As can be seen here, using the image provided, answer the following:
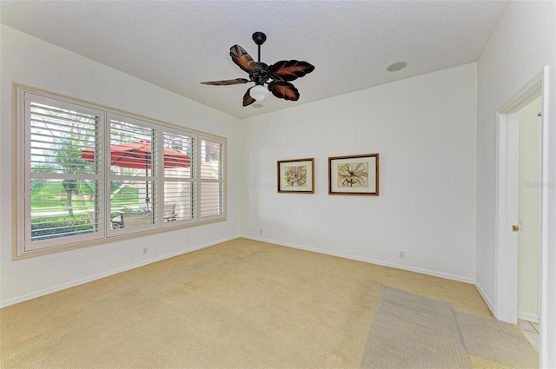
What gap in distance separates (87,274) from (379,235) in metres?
4.38

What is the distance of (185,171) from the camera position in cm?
430

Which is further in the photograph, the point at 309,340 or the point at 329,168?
the point at 329,168

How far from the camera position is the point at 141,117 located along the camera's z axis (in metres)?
3.57

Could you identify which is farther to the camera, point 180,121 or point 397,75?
point 180,121

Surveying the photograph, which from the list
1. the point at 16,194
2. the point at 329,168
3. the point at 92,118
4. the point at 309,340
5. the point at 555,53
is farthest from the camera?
the point at 329,168

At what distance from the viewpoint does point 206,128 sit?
4648 mm

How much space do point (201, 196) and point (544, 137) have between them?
4.69m

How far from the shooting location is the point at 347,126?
3.93m

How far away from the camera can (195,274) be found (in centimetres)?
319

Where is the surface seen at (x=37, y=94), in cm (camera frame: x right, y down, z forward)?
(-289, -109, 259)

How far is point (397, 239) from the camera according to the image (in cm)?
345

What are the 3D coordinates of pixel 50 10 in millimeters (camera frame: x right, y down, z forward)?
(-2258, -1727, 2143)

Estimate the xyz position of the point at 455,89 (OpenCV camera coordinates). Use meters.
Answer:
(2.48, -1.32, 3.01)

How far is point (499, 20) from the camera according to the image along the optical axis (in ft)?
7.02

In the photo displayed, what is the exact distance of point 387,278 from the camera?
3.06m

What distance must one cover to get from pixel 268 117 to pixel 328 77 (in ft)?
6.31

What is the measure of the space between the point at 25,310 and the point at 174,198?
2229 millimetres

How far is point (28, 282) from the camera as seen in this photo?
8.22 feet

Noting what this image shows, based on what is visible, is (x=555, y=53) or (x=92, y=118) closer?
(x=555, y=53)

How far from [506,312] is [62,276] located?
500 cm

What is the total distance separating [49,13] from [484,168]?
5042mm

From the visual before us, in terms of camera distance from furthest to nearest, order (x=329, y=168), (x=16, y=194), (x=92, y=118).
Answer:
1. (x=329, y=168)
2. (x=92, y=118)
3. (x=16, y=194)
